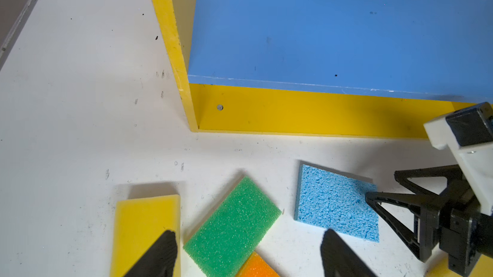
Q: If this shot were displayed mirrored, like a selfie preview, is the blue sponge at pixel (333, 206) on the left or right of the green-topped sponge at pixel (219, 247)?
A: left
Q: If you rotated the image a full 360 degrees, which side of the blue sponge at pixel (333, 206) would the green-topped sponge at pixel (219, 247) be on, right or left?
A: left
